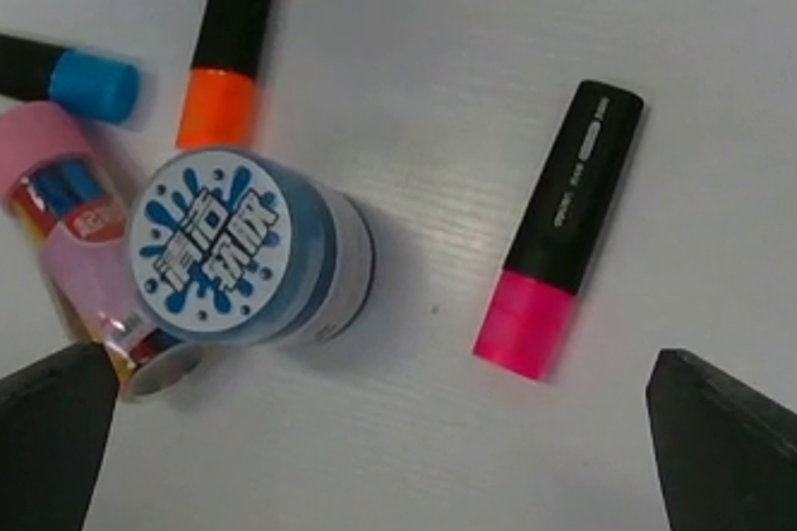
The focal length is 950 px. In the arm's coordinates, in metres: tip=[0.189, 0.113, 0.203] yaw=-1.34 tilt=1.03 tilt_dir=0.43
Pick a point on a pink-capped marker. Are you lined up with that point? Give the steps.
Pink-capped marker: at (522, 337)
Where the gripper would land if it went straight down: (572, 370)
Error right in the image: about -0.015 m
Error up in the image: about 0.012 m
Image right, in the arm's axes = (cos(yaw), sin(yaw)) = (cos(-1.34), sin(-1.34)) = (0.229, -0.973)
Image up, in the arm's axes = (-sin(yaw), cos(yaw)) = (0.973, 0.229)
Move = error right * image right + error up * image up = -0.015 * (0.229, -0.973) + 0.012 * (0.973, 0.229) = (0.008, 0.017) m
Target = tip + move = (0.189, 0.113) + (0.008, 0.017) = (0.197, 0.130) m
Length of the move = sqrt(0.008^2 + 0.017^2) = 0.019 m
Lined up (within 0.02 m)? 0.019 < 0.02, so yes
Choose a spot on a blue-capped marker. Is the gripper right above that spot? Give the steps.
Blue-capped marker: at (3, 63)
Where the gripper would land if it went straight down: (572, 370)
Error right in the image: about -0.237 m
Error up in the image: about 0.128 m
Image right, in the arm's axes = (cos(yaw), sin(yaw)) = (cos(-1.34), sin(-1.34)) = (0.229, -0.973)
Image up, in the arm's axes = (-sin(yaw), cos(yaw)) = (0.973, 0.229)
Move = error right * image right + error up * image up = -0.237 * (0.229, -0.973) + 0.128 * (0.973, 0.229) = (0.070, 0.260) m
Target = tip + move = (0.189, 0.113) + (0.070, 0.260) = (0.259, 0.373) m
Length of the move = sqrt(0.070^2 + 0.260^2) = 0.269 m
Lined up (within 0.02 m)? 0.269 >= 0.02, so no
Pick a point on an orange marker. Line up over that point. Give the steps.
Orange marker: at (229, 56)
Where the gripper would land if it went straight down: (572, 370)
Error right in the image: about -0.129 m
Error up in the image: about 0.121 m
Image right, in the arm's axes = (cos(yaw), sin(yaw)) = (cos(-1.34), sin(-1.34)) = (0.229, -0.973)
Image up, in the arm's axes = (-sin(yaw), cos(yaw)) = (0.973, 0.229)
Move = error right * image right + error up * image up = -0.129 * (0.229, -0.973) + 0.121 * (0.973, 0.229) = (0.088, 0.153) m
Target = tip + move = (0.189, 0.113) + (0.088, 0.153) = (0.277, 0.266) m
Length of the move = sqrt(0.088^2 + 0.153^2) = 0.177 m
Already lined up (within 0.02 m)? 0.177 >= 0.02, so no
